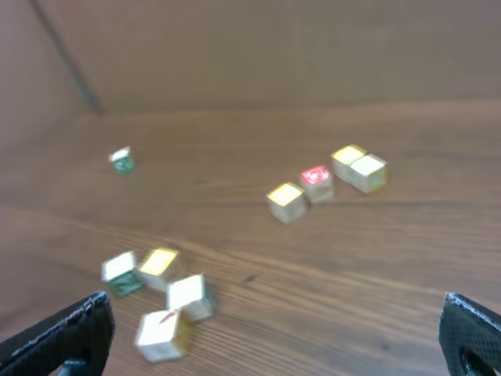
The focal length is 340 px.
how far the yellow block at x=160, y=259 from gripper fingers Around 29.0 cm.
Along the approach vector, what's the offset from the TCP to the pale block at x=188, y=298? Around 16.3 cm.
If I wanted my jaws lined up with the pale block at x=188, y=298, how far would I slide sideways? 7.9 cm left.
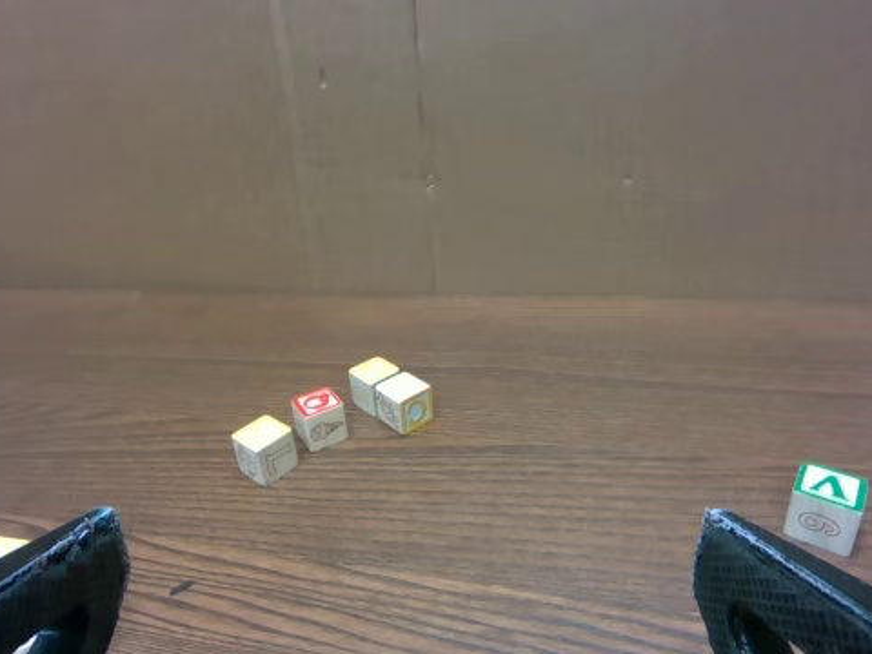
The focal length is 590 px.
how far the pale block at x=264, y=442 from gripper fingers Around 30.4 cm.
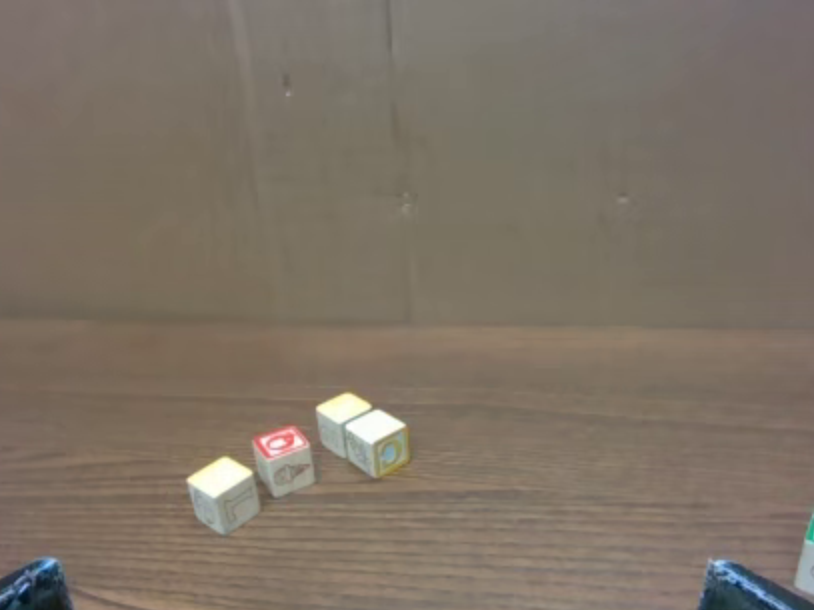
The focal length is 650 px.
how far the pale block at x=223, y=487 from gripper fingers Around 30.4 cm.
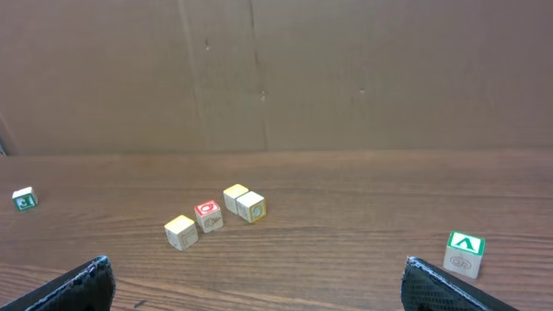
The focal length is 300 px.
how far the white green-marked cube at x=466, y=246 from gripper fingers Around 28.8 cm.
